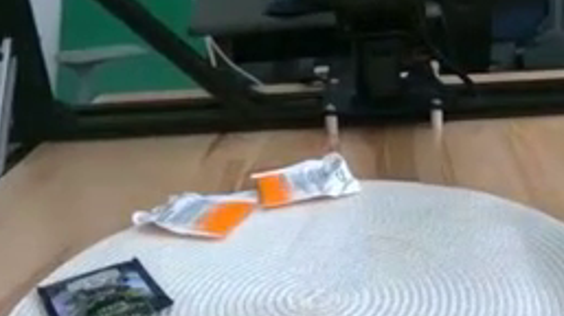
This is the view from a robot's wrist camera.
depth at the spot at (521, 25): 127 in
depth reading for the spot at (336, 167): 24 in
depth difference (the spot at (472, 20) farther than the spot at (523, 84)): 9 in
